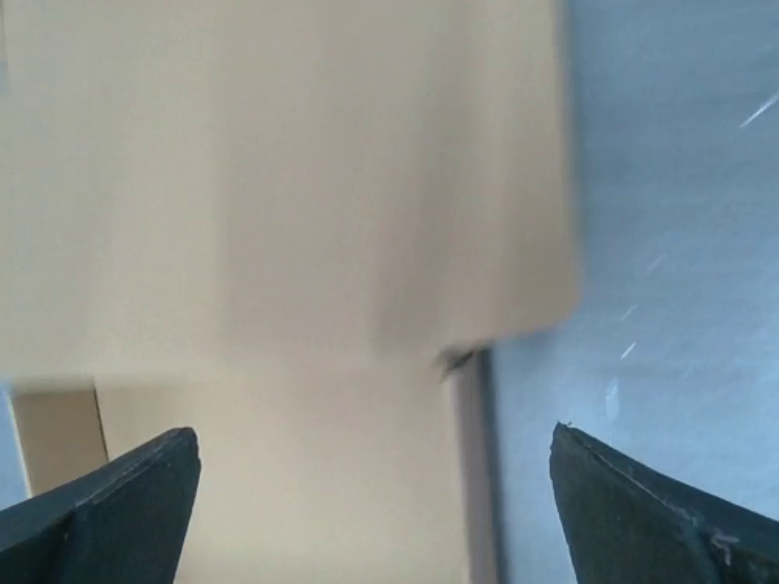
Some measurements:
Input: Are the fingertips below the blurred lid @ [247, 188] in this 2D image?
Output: yes
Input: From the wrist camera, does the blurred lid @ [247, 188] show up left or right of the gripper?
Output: left
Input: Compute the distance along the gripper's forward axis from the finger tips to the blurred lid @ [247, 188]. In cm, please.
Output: approx. 20.4 cm
